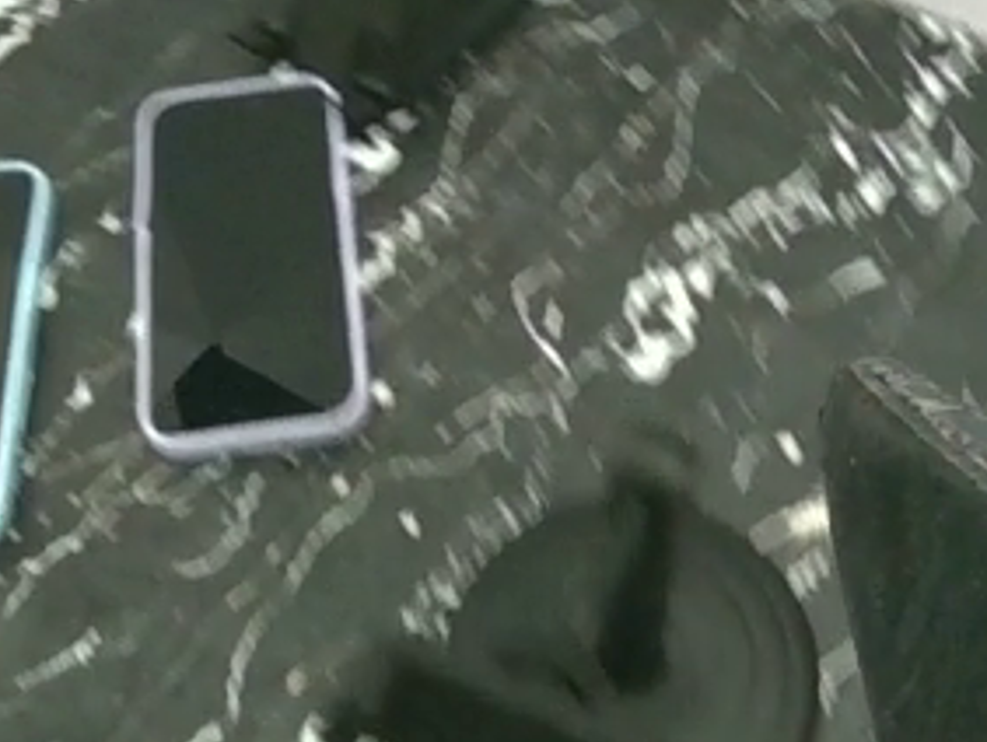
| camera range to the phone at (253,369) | 50.9 cm |
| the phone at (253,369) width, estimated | 7.6 cm |
